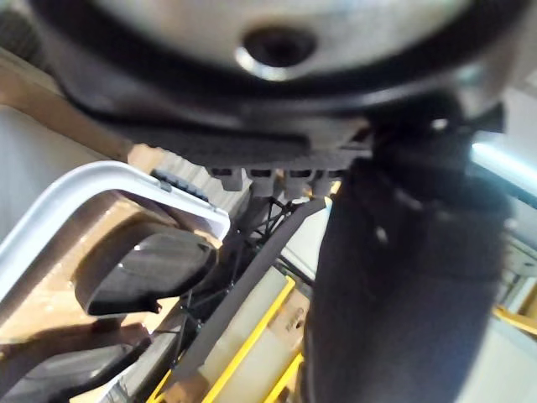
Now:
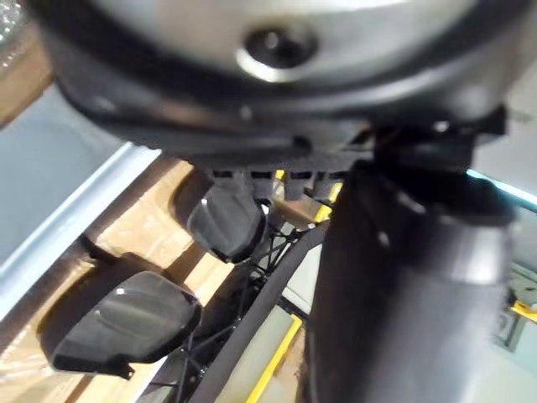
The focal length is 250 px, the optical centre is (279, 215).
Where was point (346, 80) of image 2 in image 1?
moved
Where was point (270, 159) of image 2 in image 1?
on the gripper
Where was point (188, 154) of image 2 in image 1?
on the gripper
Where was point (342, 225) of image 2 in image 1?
on the gripper
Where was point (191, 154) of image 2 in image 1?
on the gripper
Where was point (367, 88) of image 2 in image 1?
moved
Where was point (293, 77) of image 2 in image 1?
moved
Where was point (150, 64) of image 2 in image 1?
on the gripper
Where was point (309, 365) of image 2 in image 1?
on the gripper
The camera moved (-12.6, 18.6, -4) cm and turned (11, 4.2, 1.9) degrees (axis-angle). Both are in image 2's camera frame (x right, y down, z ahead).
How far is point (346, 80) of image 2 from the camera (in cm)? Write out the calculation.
Match in image 1: it moved, so can't triangulate
Estimated depth: about 4.4 cm
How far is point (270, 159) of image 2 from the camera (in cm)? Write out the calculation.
Match in image 1: it moves with the camera, so can't triangulate
Estimated depth: about 6.7 cm
